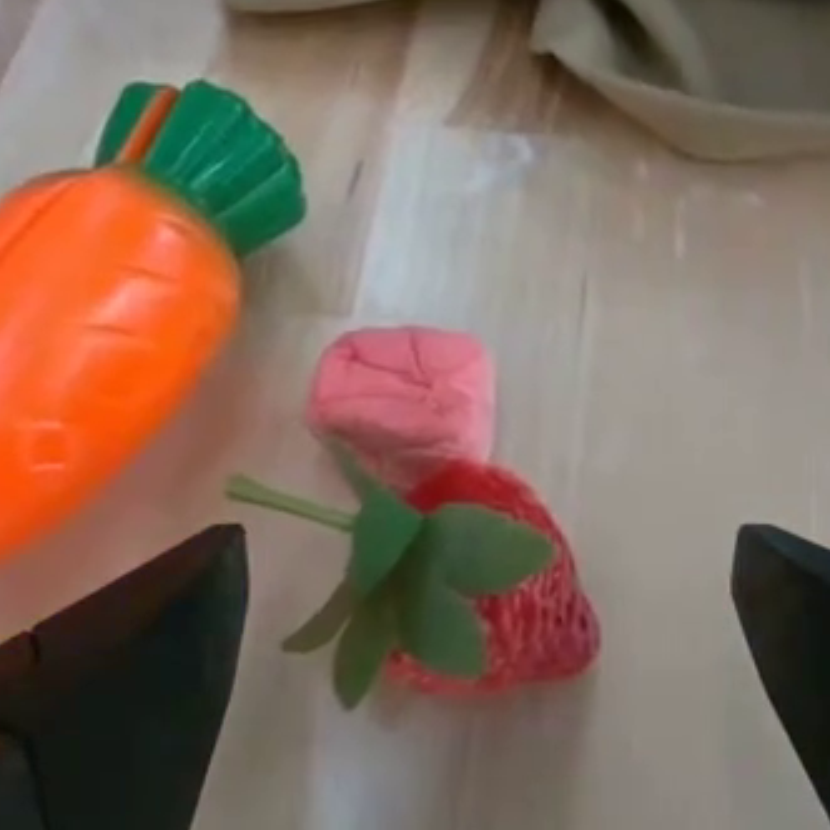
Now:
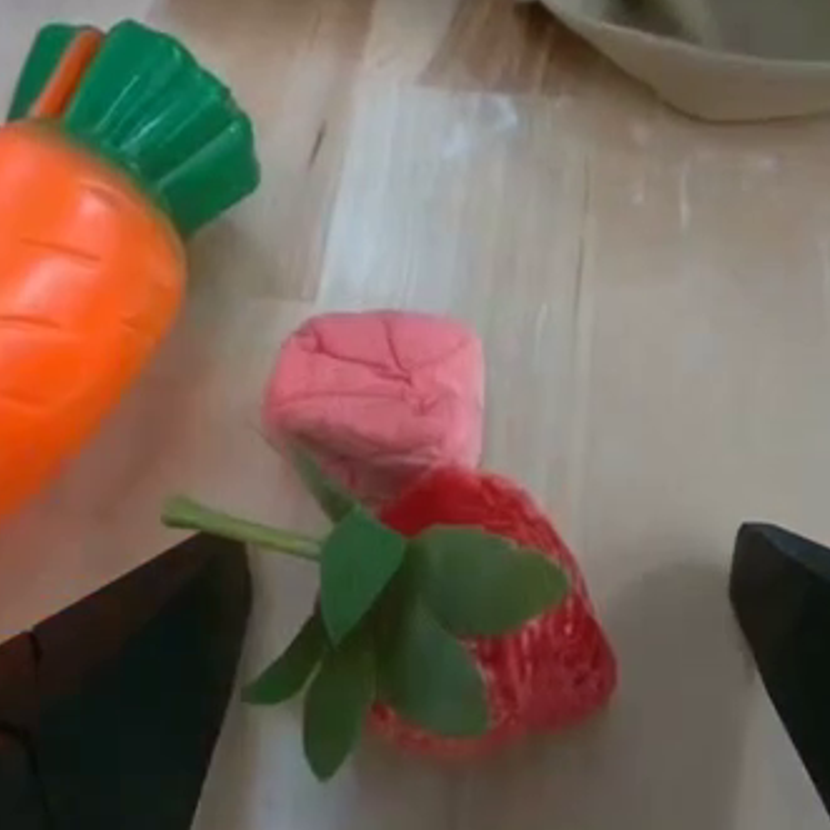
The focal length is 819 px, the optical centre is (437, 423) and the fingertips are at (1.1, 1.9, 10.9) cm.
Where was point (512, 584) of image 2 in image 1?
[508, 553]
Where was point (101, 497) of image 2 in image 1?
[169, 479]
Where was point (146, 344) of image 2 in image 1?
[208, 351]
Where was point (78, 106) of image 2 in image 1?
[156, 152]
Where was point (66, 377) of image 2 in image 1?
[143, 378]
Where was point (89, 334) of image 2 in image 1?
[162, 342]
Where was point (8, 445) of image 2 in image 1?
[97, 432]
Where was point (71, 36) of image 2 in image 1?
[151, 93]
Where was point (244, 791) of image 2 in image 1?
[278, 722]
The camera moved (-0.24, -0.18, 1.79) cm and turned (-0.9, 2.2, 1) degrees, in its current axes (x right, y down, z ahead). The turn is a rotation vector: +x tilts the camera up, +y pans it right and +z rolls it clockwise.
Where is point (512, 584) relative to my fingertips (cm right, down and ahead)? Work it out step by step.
In image 1: (508, 553)
Lens distortion: small
With the camera's turn undone = (508, 553) rotated by (0.9, -2.2, -1) degrees = (478, 539)
Parallax in y = 539 - 584 = -45 px
Pixels from centre = 539 - 423 = 116 px
Depth = (focal length × move down - pixels from centre × move ahead) / parallax = (819 × (-0.18) - 116 × 1.79) / (-45) = (-147.42 - 207.64) / (-45) = -355.06 / (-45) = 7.9 cm
Right of the camera = (x - centre x) × depth / focal length = (512 - 437) × 7.9 / 819 = 0.7 cm
Down from the camera = (y - centre y) × depth / focal length = (584 - 423) × 7.9 / 819 = 1.6 cm
Offset = (right, down, depth) - fingertips = (0.7, 1.6, 7.9) - (1.1, 1.9, 10.9) = (-0.4, -0.3, -3.0) cm
Would closing now pinch that exact spot? maybe
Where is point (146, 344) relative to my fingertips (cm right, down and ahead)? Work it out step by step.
In image 1: (208, 351)
Lens distortion: small
With the camera's turn undone = (208, 351) rotated by (0.9, -2.2, -1) degrees = (172, 341)
Parallax in x = 172 - 146 = 26 px
Pixels from centre = 172 - 437 = -265 px
Depth = (focal length × move right - pixels from centre × move ahead) / parallax = (819 × (-0.24) - (-265) × 1.79) / 26 = (-196.56 - (-474.35)) / 26 = 277.79 / 26 = 10.7 cm
Right of the camera = (x - centre x) × depth / focal length = (146 - 437) × 10.7 / 819 = -3.8 cm
Down from the camera = (y - centre y) × depth / focal length = (344 - 423) × 10.7 / 819 = -1.0 cm
Offset = (right, down, depth) - fingertips = (-3.8, -1.0, 10.7) - (1.1, 1.9, 10.9) = (-4.9, -2.9, -0.2) cm
Would closing now pinch that exact spot? no
